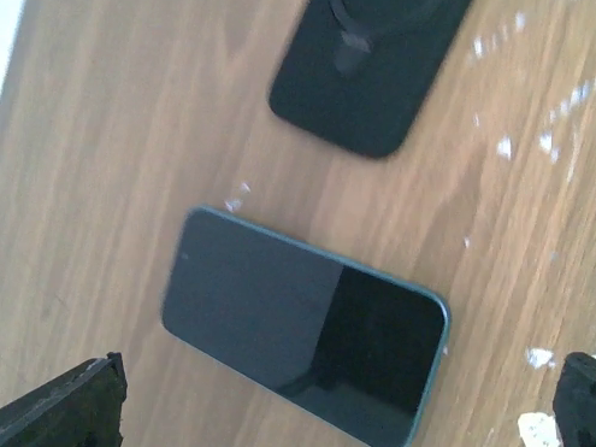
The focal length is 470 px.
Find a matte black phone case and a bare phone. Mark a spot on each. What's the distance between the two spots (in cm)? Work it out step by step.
Matte black phone case: pixel (363, 109), depth: about 20.6 cm
Bare phone: pixel (343, 337), depth: about 20.6 cm
Difference across the image: about 10.0 cm
Depth difference = 20.6 - 20.6 = 0.0 cm
Straight-line distance = sqrt(difference across the image^2 + depth difference^2) = sqrt(10.0^2 + 0.0^2) = 10.0 cm
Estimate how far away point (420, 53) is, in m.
0.196
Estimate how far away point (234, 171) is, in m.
0.251
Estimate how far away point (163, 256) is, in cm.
27.1
